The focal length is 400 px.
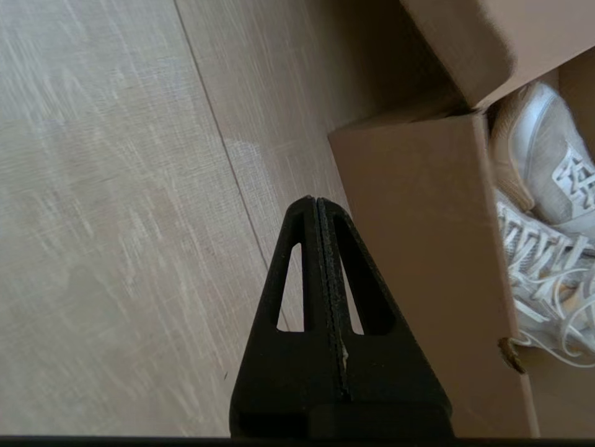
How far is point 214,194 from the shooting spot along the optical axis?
0.830 feet

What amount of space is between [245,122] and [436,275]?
6.28 inches

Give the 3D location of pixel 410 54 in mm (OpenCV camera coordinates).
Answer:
(91, -137, 331)

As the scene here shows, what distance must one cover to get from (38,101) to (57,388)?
0.153m

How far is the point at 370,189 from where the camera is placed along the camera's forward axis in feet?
0.933

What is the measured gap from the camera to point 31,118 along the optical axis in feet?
0.641

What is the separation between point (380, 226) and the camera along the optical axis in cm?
29.3

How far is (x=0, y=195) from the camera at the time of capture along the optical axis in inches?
7.53

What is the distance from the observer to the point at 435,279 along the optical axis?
0.885ft

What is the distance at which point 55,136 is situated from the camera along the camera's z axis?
0.202 metres

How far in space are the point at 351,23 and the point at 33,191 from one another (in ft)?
0.777

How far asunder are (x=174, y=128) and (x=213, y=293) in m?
0.106

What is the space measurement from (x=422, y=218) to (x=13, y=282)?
9.17 inches

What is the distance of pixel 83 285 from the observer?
217 millimetres

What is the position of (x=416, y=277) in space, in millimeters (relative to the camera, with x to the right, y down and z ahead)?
(82, 38, 284)

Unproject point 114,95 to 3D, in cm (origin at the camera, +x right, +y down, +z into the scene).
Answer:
(-10.0, -7.0, 21.5)

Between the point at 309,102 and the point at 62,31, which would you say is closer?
the point at 62,31

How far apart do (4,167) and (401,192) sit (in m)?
0.222

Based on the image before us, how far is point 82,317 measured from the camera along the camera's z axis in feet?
0.715
